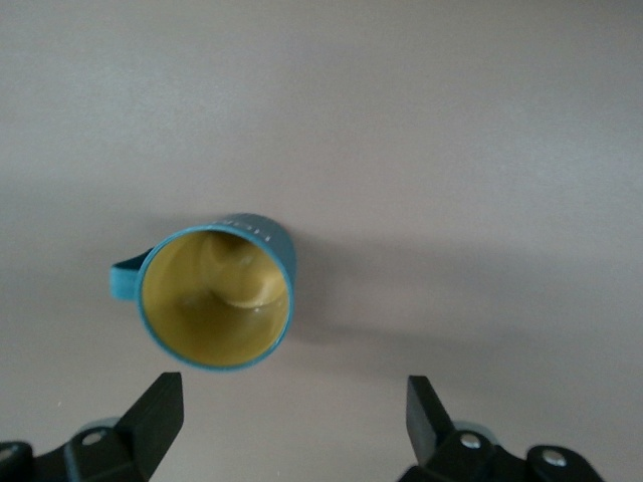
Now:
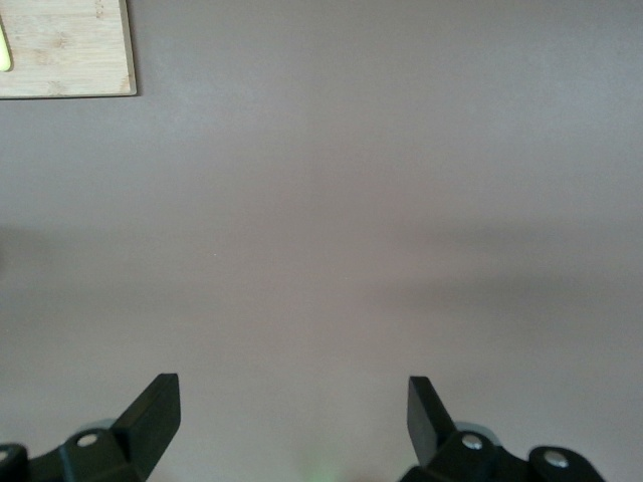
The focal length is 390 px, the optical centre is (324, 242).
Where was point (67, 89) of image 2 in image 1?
out of view
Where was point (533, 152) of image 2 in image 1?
[611, 328]
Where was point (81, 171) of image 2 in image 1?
out of view
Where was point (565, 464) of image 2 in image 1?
on the gripper
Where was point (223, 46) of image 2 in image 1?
[124, 60]
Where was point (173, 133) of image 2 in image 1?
[11, 189]
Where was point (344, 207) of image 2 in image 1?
[291, 363]
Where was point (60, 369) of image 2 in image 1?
out of view
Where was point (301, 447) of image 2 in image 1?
out of view
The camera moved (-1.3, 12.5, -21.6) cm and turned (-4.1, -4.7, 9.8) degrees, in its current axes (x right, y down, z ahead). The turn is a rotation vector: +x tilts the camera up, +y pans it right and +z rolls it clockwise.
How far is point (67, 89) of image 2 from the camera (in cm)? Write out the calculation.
In image 1: out of view, so can't triangulate
Estimated depth ~ 49.7 cm
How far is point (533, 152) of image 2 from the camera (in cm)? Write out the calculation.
In image 1: (611, 328)
Lens distortion: small
Without the rotation = (611, 328) rotated by (4.1, 4.7, -9.8) degrees = (670, 249)
Disparity in x = 670 - 533 = 137 px
Pixels from centre = 670 - 324 = 346 px
Depth = (focal length * move right - pixels from centre * move ahead) / disparity = (390 * (-1.3) - 346 * (-21.6)) / 137 = (-507 - (-7473.6)) / 137 = 6966.6 / 137 = 50.9 cm
